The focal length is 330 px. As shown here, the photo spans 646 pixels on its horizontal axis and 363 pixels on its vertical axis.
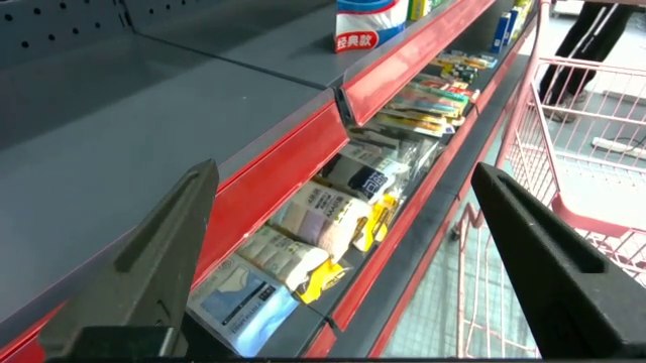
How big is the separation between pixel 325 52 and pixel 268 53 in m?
0.058

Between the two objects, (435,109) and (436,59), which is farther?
(436,59)

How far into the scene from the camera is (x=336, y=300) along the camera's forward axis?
572mm

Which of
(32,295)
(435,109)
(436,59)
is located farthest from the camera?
(436,59)

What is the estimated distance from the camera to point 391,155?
76.7 centimetres

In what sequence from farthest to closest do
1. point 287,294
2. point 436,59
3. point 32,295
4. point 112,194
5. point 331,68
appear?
1. point 436,59
2. point 287,294
3. point 331,68
4. point 112,194
5. point 32,295

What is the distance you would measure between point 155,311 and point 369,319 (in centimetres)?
90.2

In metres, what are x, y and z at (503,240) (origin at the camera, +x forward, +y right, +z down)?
(0.112, 0.060, 0.018)

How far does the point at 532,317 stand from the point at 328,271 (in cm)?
51.6

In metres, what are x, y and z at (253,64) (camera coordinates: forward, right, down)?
(0.322, -0.067, -0.119)

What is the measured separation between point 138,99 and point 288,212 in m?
0.393

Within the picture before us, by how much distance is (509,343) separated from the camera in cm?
98.3

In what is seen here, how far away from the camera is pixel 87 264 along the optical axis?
0.528 feet

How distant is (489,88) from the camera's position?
44.46 inches

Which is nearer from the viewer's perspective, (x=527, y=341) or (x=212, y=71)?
(x=212, y=71)

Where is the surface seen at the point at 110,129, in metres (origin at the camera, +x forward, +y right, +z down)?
(0.255, -0.163, -0.044)

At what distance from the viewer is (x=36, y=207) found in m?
0.195

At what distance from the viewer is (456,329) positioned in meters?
1.005

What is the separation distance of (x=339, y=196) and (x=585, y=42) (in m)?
1.706

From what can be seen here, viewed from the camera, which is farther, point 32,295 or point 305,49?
point 305,49

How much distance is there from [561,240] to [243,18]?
461mm

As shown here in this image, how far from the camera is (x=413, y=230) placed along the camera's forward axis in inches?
44.41

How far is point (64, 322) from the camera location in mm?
70
